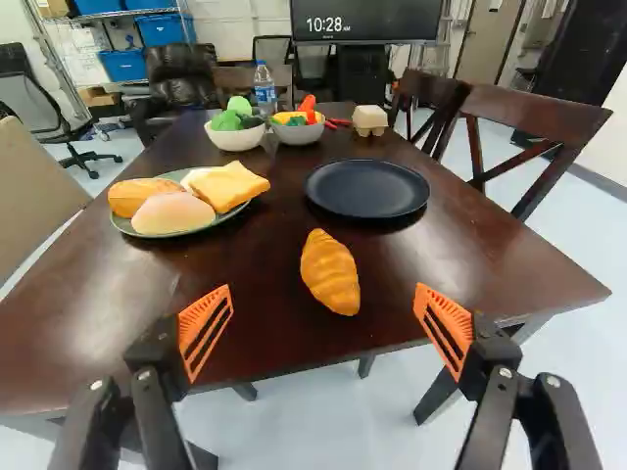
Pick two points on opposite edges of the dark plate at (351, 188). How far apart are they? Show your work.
Actual size ~ 24.6 cm
Opposite edges: (304, 185), (429, 195)
Size in the image = sqrt((429 - 304)**2 + (195 - 185)**2) = 125 px
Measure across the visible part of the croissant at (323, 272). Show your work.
Actual size ~ 7.0 cm
Opposite edges: (300, 272), (357, 272)
Size in the image = 357 - 300 = 57 px
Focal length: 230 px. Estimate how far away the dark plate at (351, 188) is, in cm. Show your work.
Depth = focal length * actual size / size in the image = 230 * 24.6 / 125 = 45.3 cm
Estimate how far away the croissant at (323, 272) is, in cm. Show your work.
Depth = focal length * actual size / size in the image = 230 * 7.0 / 57 = 28.2 cm
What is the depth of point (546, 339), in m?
0.98
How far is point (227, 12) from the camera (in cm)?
279.4
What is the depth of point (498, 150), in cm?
270.1
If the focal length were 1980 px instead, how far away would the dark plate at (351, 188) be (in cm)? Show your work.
Depth = focal length * actual size / size in the image = 1980 * 24.6 / 125 = 389.7 cm
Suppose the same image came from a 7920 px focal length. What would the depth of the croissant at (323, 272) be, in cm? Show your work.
Depth = focal length * actual size / size in the image = 7920 * 7.0 / 57 = 972.6 cm
